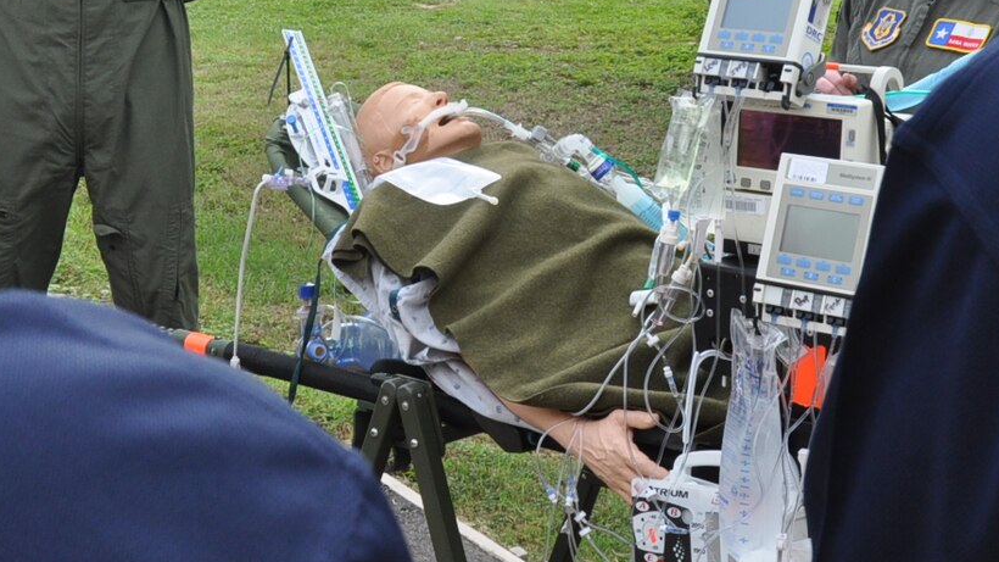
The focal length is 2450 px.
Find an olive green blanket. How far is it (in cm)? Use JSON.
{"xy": [528, 279], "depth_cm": 355.9}
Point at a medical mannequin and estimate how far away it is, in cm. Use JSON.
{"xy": [459, 135], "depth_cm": 400.5}
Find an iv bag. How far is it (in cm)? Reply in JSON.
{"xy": [754, 452], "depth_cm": 316.1}
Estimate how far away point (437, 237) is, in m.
3.639
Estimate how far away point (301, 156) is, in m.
3.929
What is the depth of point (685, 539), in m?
3.225
